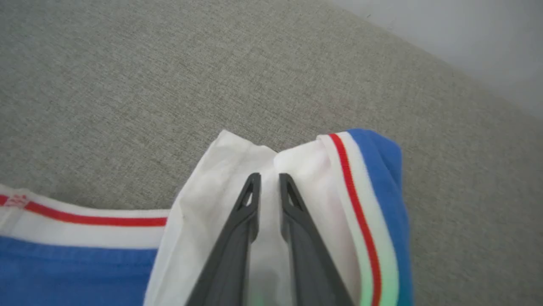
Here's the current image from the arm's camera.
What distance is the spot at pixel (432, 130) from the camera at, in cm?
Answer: 15.3 cm.
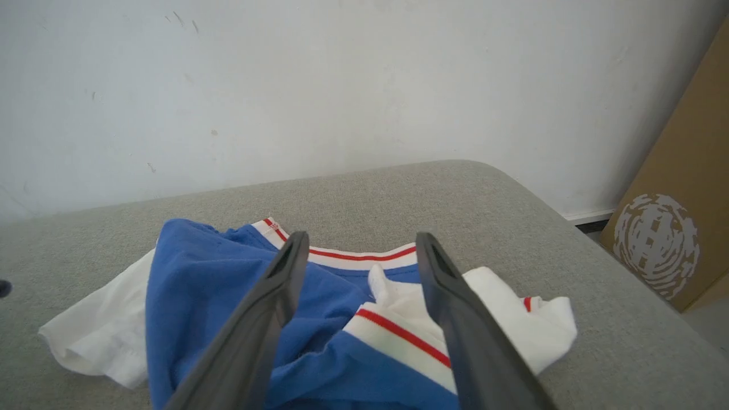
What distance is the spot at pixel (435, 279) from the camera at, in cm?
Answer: 8.3 cm.
